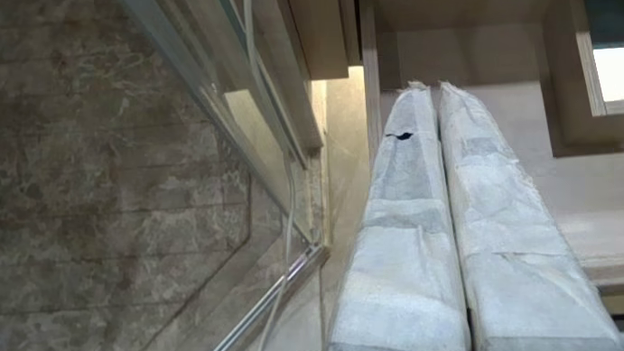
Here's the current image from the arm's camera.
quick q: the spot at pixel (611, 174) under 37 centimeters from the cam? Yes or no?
No.
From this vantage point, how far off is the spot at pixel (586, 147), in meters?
0.760 meters.
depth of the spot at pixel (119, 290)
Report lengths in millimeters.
999 millimeters.
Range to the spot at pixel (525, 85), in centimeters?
79.4 centimeters.
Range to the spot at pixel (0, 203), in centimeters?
107.7 centimeters.
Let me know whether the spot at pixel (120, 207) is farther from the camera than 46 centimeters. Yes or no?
Yes.
